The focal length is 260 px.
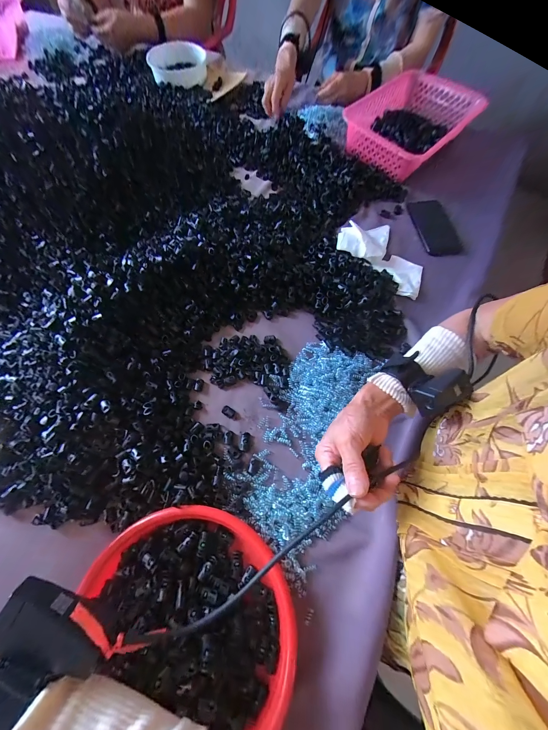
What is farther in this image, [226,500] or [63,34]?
[63,34]

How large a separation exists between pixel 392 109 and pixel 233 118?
41.1cm

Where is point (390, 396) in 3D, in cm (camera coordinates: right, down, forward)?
(13.9, 3.8, 31.3)

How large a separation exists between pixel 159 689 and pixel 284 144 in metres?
0.923

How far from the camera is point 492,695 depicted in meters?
0.127

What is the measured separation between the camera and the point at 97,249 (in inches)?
19.02

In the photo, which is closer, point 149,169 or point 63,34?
point 149,169

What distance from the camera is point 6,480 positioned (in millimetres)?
357

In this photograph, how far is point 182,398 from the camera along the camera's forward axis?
409 mm

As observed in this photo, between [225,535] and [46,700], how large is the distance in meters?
0.199

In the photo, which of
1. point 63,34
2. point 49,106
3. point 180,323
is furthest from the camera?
point 63,34

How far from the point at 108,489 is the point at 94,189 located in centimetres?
53.9

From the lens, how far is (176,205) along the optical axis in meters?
0.544

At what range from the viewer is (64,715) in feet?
0.518

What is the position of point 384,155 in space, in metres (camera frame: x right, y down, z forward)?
(0.245, -0.466, 0.581)

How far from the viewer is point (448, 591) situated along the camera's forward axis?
0.179m

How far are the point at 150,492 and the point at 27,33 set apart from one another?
5.014 ft

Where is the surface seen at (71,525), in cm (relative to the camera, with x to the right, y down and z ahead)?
(-27.3, 21.6, 35.2)

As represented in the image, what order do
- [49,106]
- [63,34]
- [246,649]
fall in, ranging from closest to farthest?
1. [246,649]
2. [49,106]
3. [63,34]

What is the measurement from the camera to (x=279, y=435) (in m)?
0.394

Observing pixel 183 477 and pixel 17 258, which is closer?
pixel 183 477

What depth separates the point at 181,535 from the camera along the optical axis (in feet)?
1.098

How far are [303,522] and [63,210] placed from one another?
26.03 inches
